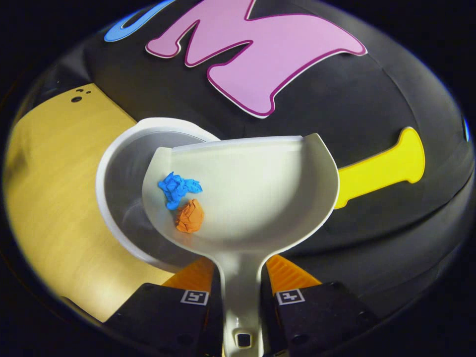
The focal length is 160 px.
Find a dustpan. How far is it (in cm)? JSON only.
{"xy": [259, 193], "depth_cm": 15.7}
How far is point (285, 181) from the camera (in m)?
0.158
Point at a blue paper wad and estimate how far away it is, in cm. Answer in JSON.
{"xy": [178, 188], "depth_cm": 15.4}
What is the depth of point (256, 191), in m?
0.157
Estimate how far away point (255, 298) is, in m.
0.077
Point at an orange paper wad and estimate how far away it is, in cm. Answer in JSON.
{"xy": [190, 216], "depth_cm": 14.4}
